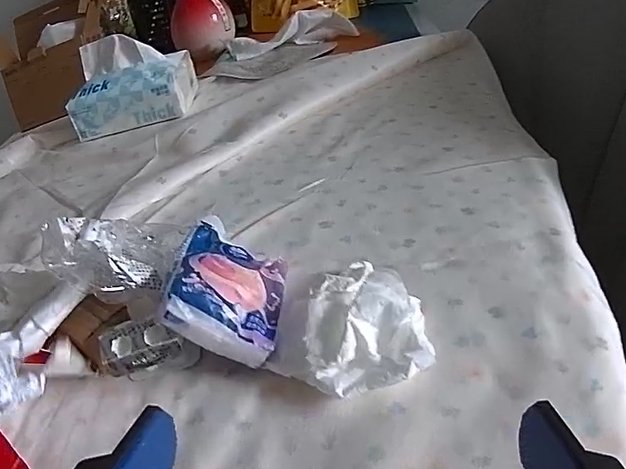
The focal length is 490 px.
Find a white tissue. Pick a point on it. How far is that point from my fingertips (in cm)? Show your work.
Where the fingertips would meet: pixel (348, 408), depth: about 12.9 cm
White tissue: pixel (364, 333), depth: about 21.0 cm
Forward = object depth - fingertip depth = 21.0 - 12.9 = 8.1 cm
Right of the fingertips: about 0.8 cm
Down from the fingertips: about -1.1 cm
Total distance = sqrt(forward^2 + right^2 + down^2) = sqrt(8.1^2 + 0.8^2 + (-1.1)^2) = 8.2 cm
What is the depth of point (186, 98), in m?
0.506
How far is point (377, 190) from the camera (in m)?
0.334
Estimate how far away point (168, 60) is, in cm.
48.6
